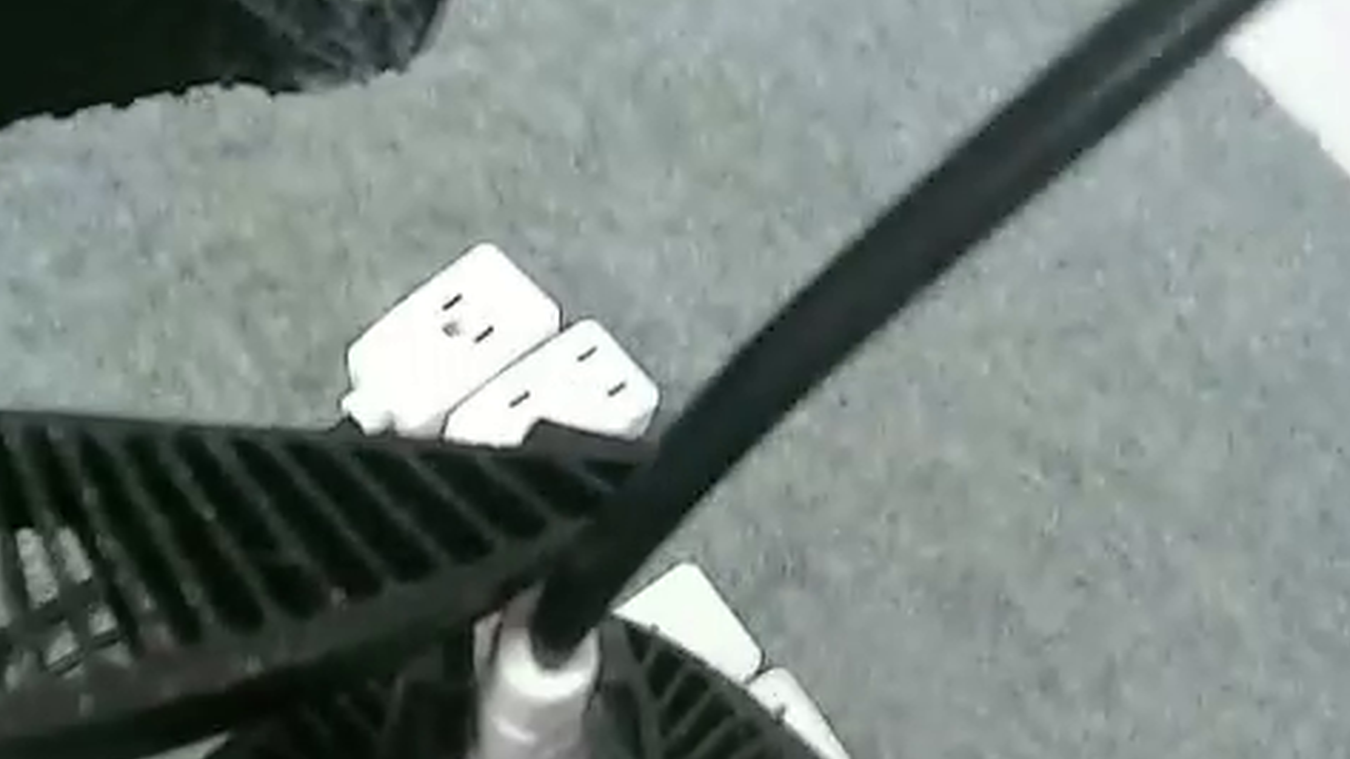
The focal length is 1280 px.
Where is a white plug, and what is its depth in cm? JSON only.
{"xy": [480, 315], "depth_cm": 31.4}
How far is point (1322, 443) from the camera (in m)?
0.377
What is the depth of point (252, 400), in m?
0.313
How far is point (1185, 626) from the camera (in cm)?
33.9
